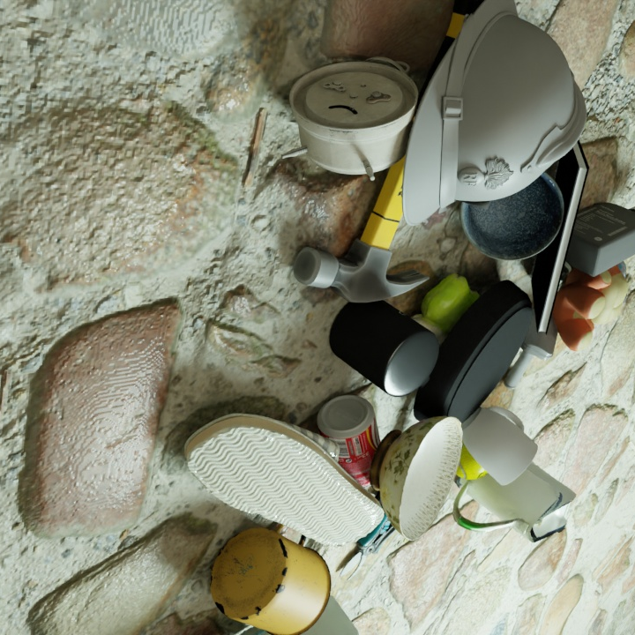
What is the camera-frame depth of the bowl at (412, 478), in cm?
90.3
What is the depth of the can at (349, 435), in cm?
90.6
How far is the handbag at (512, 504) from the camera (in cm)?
114.5
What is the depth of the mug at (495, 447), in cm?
107.0
